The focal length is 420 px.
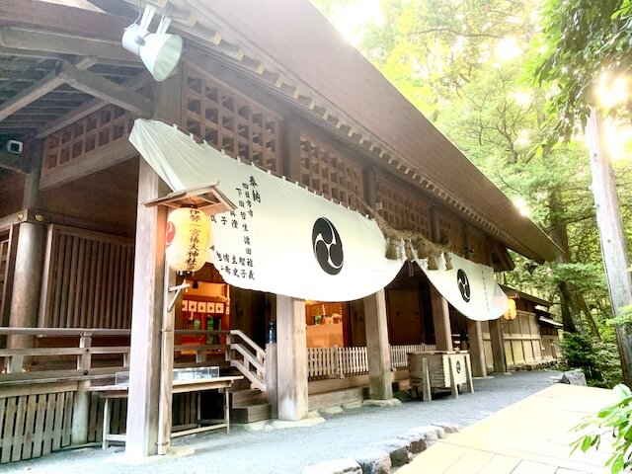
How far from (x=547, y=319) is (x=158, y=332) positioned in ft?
75.7

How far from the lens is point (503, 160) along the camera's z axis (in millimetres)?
16281

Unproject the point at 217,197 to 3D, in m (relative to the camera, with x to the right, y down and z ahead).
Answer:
(-0.90, -0.37, 3.84)

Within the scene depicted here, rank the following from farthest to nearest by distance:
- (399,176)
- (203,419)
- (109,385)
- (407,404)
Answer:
(399,176) → (407,404) → (203,419) → (109,385)

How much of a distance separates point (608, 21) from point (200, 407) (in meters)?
6.59

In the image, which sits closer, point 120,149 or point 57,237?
point 120,149

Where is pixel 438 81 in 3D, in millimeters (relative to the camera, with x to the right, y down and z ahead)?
(6230, -7881, 21172)

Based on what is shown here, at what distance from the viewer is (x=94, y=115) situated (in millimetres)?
5551

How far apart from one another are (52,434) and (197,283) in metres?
5.55

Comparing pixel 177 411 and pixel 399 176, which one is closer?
pixel 177 411

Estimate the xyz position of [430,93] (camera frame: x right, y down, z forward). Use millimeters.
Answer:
(5775, -7276, 21156)

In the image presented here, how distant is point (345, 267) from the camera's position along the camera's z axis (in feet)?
21.3

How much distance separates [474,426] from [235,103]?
498 cm

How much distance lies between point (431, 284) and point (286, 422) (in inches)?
224

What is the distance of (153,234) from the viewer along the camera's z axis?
165 inches

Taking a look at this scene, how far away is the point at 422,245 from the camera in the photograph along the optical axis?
8.80 meters

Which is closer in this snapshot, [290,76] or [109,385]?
[290,76]

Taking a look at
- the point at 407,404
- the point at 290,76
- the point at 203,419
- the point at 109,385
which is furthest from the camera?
the point at 407,404

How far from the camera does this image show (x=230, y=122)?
5.41 metres

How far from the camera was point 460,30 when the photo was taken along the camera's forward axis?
60.6 ft

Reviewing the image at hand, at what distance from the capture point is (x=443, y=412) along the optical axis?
6.52m

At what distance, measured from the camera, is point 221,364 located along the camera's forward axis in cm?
673

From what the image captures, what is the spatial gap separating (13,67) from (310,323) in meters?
9.97
